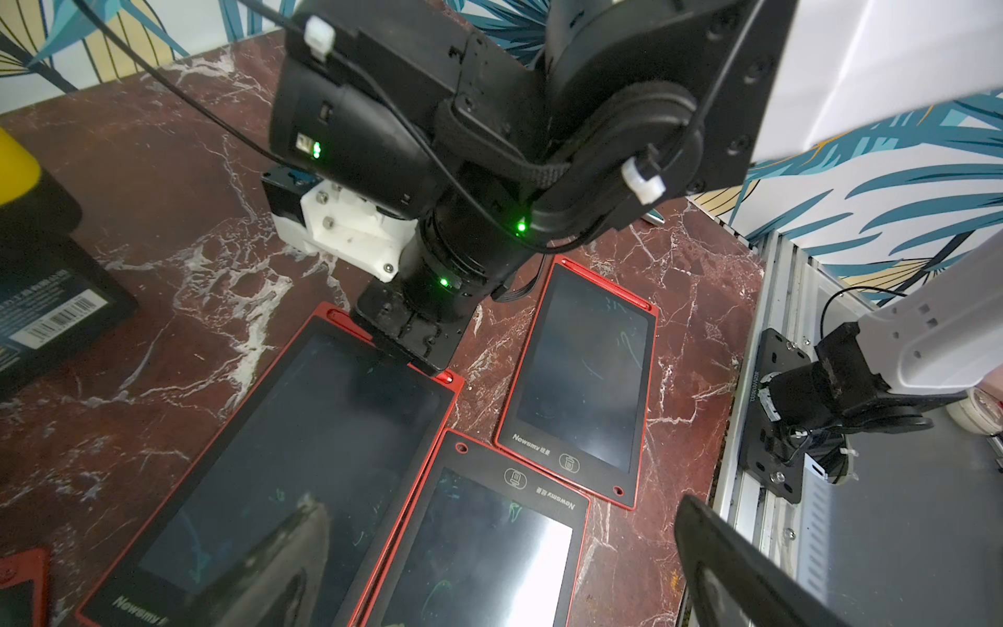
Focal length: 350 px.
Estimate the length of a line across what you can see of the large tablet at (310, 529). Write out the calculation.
True size ≈ 14.6 cm
Edge pixels: (206, 448), (374, 580)
Size in the image = √((374 - 206)² + (580 - 448)²) = 214 px
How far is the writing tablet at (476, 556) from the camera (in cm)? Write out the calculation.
True size ≈ 14.1 cm
Edge pixels: (405, 526), (571, 597)
Size in the image = √((571 - 405)² + (597 - 526)²) = 181 px
Depth = focal length · true size / size in the image = 350 · 14.1 / 181 = 27.3 cm
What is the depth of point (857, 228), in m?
0.538
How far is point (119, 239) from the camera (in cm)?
28.7
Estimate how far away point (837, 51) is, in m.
0.093
